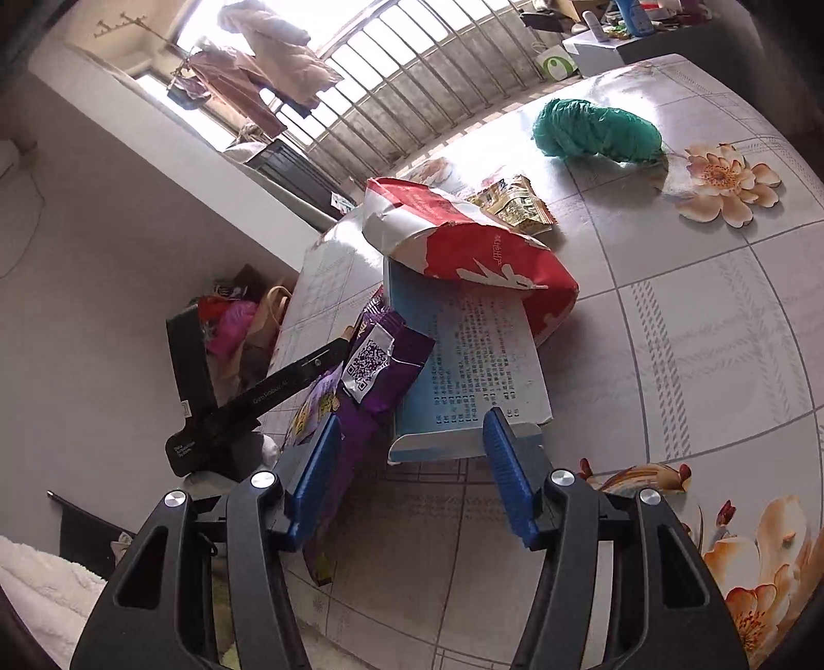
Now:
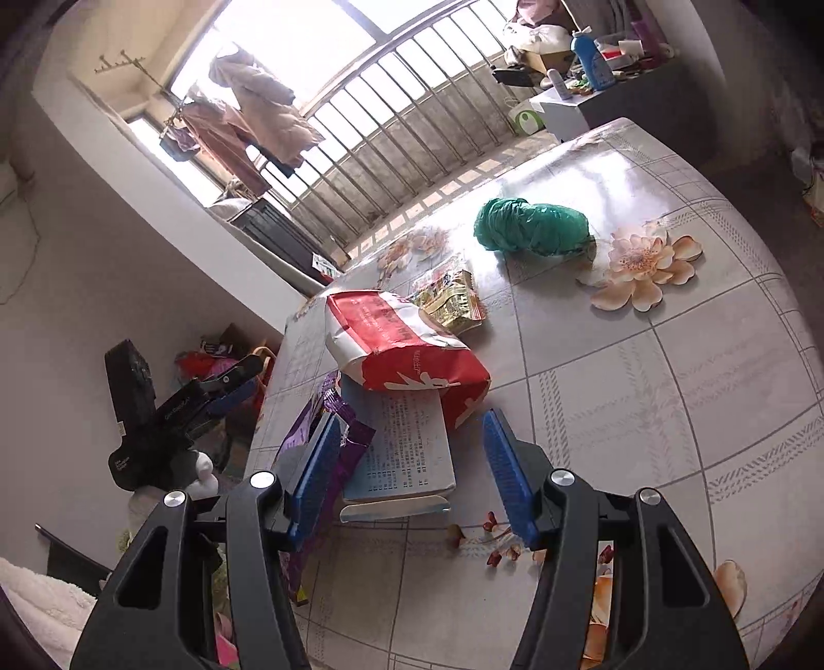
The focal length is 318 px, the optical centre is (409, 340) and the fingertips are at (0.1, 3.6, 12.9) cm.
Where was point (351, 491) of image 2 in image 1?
[409, 424]
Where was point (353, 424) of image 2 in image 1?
[401, 336]
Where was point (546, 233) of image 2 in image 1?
[620, 135]
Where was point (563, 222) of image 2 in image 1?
[638, 126]
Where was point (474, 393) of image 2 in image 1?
[556, 307]
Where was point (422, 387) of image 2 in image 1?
[504, 284]
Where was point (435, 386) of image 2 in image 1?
[519, 285]
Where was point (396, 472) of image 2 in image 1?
[476, 397]
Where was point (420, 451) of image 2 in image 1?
[506, 370]
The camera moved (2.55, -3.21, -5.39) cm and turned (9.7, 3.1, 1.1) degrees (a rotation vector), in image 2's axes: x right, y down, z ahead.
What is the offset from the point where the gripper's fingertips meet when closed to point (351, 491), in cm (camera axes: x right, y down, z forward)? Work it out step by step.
In image 1: (409, 424)
Lens distortion: too large to triangulate
Depth by eye ≈ 18.1 cm
Right of the camera ≈ -3.6 cm
Down from the camera ≈ 9.5 cm
Offset = (right, down, depth) − fingertips = (-3.6, 9.5, 18.1) − (0.1, 3.6, 12.9) = (-3.7, 5.9, 5.2) cm
Between the fingers? no
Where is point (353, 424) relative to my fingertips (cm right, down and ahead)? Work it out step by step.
In image 1: (401, 336)
Lens distortion: too large to triangulate
Depth by eye ≈ 19.5 cm
Right of the camera ≈ -3.6 cm
Down from the camera ≈ 5.4 cm
Offset = (right, down, depth) − fingertips = (-3.6, 5.4, 19.5) − (0.1, 3.6, 12.9) = (-3.7, 1.8, 6.6) cm
Between the fingers? no
